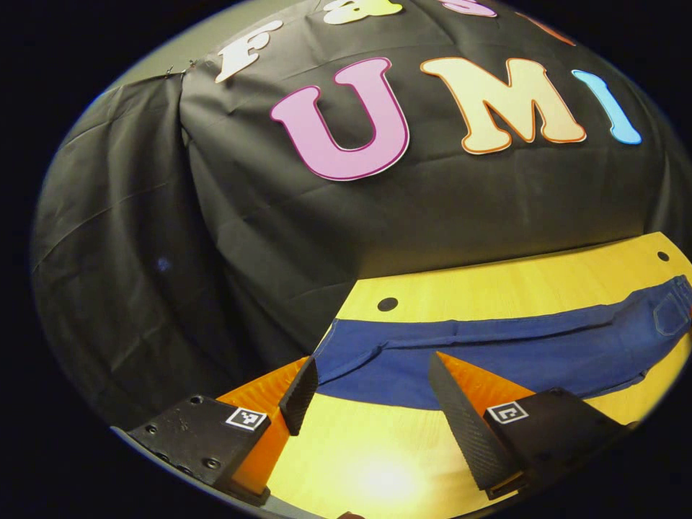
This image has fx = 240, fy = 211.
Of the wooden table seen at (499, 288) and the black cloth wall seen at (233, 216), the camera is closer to the wooden table.
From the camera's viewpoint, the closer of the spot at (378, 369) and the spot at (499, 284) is the spot at (378, 369).
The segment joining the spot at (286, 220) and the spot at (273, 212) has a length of 0.049m.
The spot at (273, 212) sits 0.637m from the camera.
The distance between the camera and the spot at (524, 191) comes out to 0.376m.
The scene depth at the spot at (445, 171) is 0.418m.
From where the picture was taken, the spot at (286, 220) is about 0.640m away.
